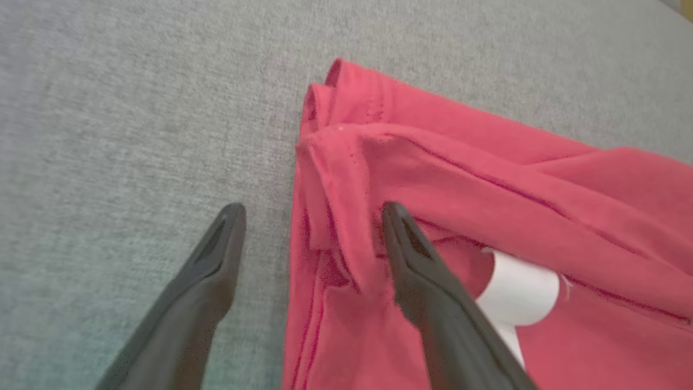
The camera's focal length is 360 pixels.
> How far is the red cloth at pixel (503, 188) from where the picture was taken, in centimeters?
Approximately 11.9 centimeters.
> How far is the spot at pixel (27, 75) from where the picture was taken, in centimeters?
Approximately 9.1 centimeters.
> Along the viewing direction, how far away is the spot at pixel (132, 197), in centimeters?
Approximately 9.3 centimeters.
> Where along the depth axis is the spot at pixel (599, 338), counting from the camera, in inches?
Approximately 5.5 inches.
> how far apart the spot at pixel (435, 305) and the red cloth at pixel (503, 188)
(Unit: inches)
Approximately 2.3 inches.
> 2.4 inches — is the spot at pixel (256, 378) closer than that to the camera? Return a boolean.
False
